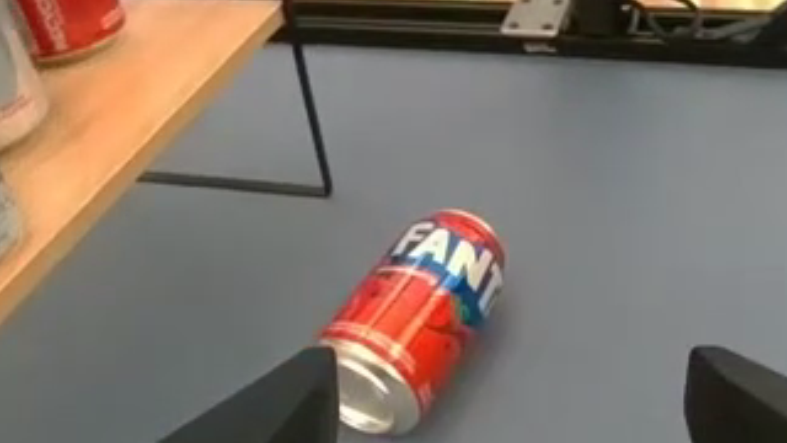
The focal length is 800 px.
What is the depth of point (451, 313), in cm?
39.7
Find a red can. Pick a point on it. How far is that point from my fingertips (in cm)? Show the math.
Where the fingertips would meet: pixel (511, 382), depth ≈ 11.0 cm
Red can: pixel (411, 318), depth ≈ 38.3 cm
Ahead = object depth - fingertip depth = 38.3 - 11.0 = 27.3 cm
Right of the fingertips ≈ -2.3 cm
Down from the fingertips ≈ 1.7 cm
Distance = √(ahead² + right² + down²) = √(27.3² + (-2.3)² + 1.7²) = 27.4 cm
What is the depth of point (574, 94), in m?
0.633
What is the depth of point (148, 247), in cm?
53.3
